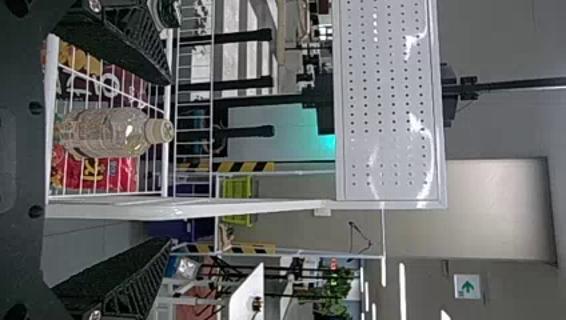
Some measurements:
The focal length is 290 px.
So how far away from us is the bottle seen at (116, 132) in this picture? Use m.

roughly 0.340 metres

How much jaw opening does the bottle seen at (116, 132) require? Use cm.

roughly 5.9 centimetres

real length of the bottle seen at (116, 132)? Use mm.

roughly 132 millimetres

